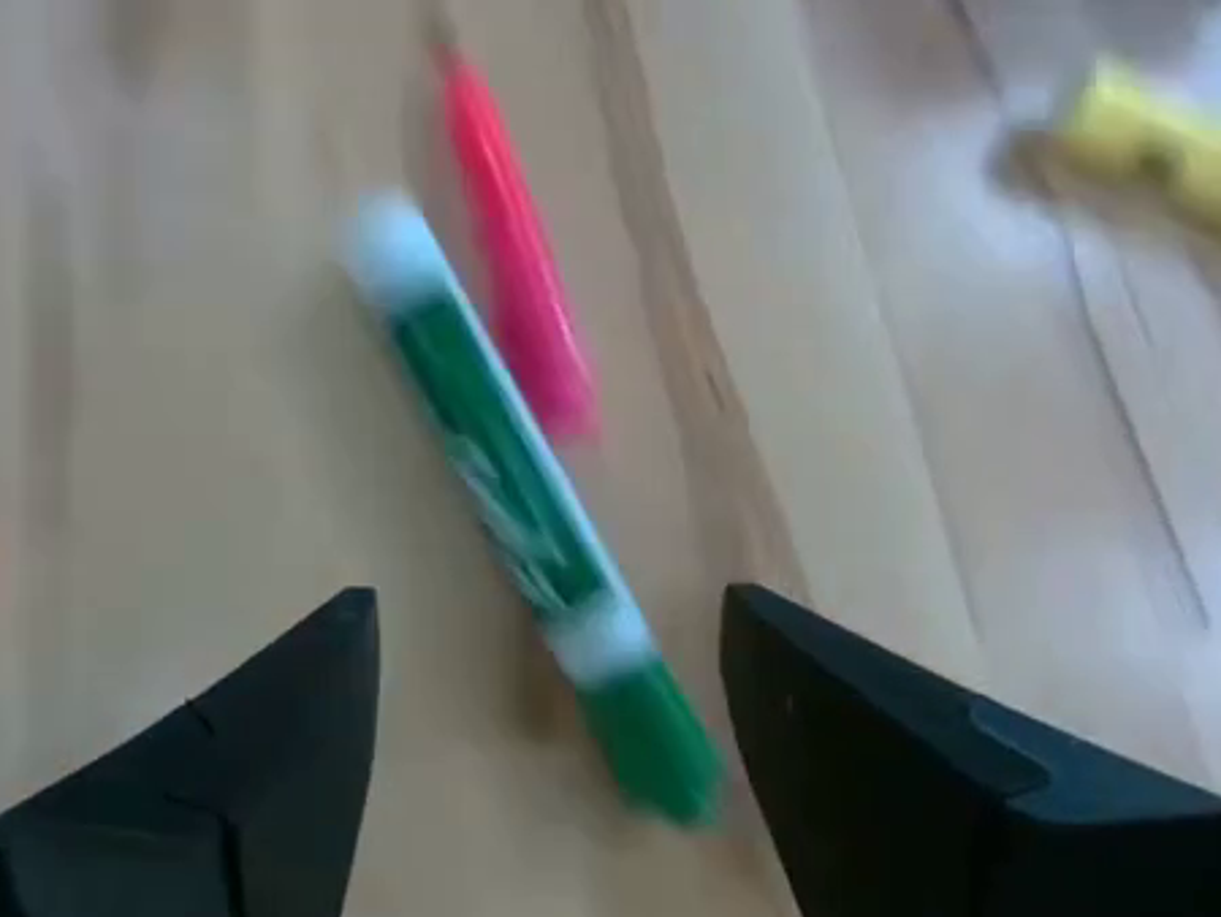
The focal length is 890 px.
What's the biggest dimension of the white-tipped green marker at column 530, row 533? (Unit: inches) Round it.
I'd put the white-tipped green marker at column 530, row 533 at 5 in.
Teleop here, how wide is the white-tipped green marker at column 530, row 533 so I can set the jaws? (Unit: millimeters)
It's about 17 mm across.
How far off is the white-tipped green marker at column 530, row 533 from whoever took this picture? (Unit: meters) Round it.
Maybe 0.15 m.
